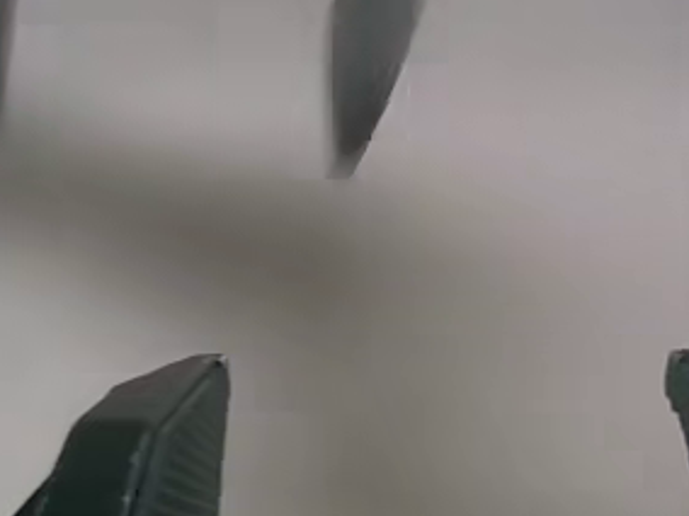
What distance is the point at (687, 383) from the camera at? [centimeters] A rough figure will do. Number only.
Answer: 10
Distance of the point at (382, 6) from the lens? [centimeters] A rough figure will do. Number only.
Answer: 21
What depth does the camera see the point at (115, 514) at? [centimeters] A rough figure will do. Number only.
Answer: 7
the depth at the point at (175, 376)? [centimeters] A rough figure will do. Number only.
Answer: 9
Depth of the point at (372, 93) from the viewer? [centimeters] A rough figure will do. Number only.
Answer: 21
